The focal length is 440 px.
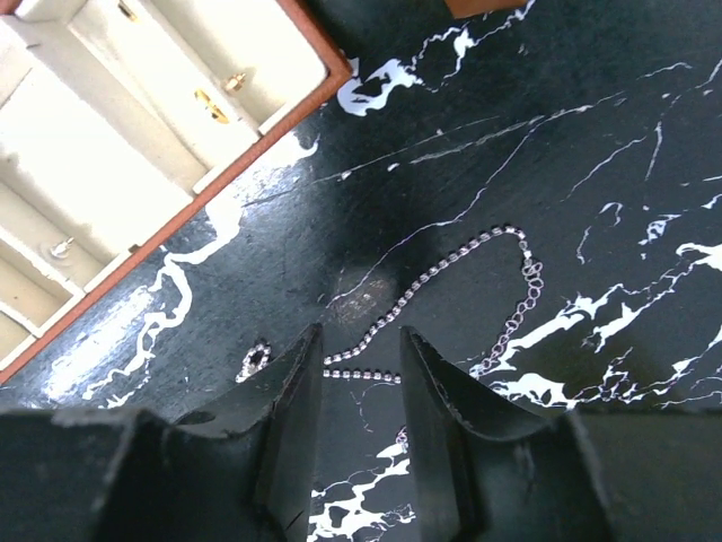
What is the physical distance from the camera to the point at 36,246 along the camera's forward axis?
0.425 feet

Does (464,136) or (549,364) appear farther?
(549,364)

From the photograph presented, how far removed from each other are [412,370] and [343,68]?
7.5 centimetres

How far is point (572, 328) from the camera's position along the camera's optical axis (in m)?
0.164

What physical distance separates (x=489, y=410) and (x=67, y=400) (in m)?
0.186

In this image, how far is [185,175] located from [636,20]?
0.130m

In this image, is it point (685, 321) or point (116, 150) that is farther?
point (685, 321)

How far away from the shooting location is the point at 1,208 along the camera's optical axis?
0.424 ft

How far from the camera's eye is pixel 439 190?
0.460 ft

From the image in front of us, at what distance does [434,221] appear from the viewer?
14.5cm

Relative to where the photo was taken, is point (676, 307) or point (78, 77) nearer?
point (78, 77)

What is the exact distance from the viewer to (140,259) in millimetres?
127

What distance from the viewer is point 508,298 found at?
0.159 m

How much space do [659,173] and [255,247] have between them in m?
0.132

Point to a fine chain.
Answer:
(454, 256)

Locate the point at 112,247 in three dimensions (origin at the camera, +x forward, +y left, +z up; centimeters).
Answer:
(14.7, 8.5, 0.9)

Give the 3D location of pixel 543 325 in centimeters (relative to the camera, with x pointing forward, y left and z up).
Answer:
(16.4, -6.6, -1.9)

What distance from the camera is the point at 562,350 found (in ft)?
0.556
